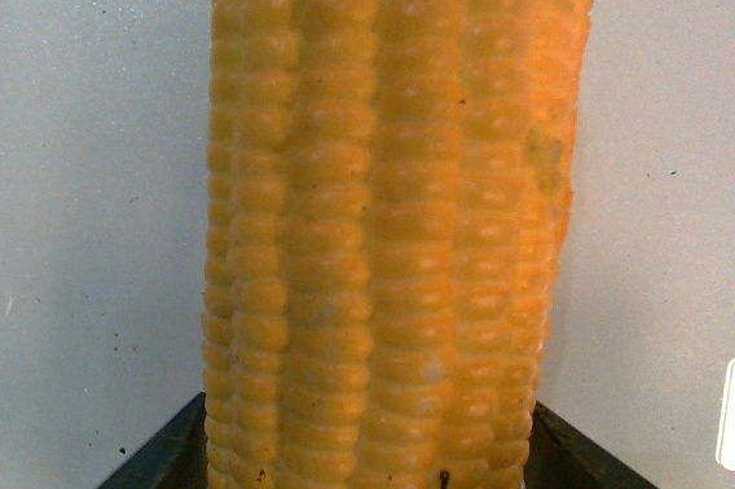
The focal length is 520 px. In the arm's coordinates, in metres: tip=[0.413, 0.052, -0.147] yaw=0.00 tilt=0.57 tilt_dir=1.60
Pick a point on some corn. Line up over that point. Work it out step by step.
Corn: at (387, 295)
Where the gripper would land: (361, 414)
Offset right in the picture ≈ -0.001 m
Offset up in the picture ≈ 0.021 m
Picture right, in the arm's axes = (cos(yaw), sin(yaw)) = (cos(0.00), sin(0.00)) = (1.000, 0.000)
Picture up, in the arm's axes = (-sin(yaw), cos(yaw)) = (0.000, 1.000)
Move = offset right · picture right + offset up · picture up = -0.001 · (1.000, 0.000) + 0.021 · (0.000, 1.000) = (-0.001, 0.021) m
Target = tip + move = (0.413, 0.052) + (-0.001, 0.021) = (0.412, 0.073) m
Distance to move = √((-0.001)² + 0.021²) = 0.021 m
Lined up already (within 0.02 m)? 0.021 ≥ 0.02, so no
